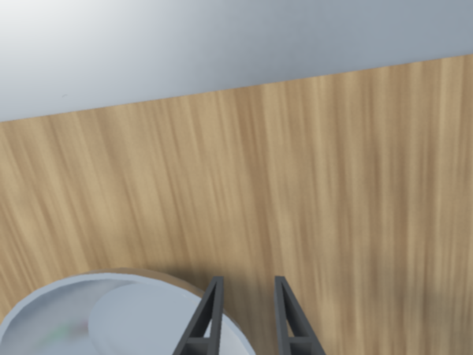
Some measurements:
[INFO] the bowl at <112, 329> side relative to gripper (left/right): left
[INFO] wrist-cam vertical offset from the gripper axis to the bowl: 8 cm down
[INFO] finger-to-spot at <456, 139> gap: 12 cm
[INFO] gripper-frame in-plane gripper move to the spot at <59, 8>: 8 cm to the left, then 9 cm up
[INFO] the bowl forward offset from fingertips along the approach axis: 7 cm
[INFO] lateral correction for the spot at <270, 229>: right
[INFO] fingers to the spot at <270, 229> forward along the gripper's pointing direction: 7 cm
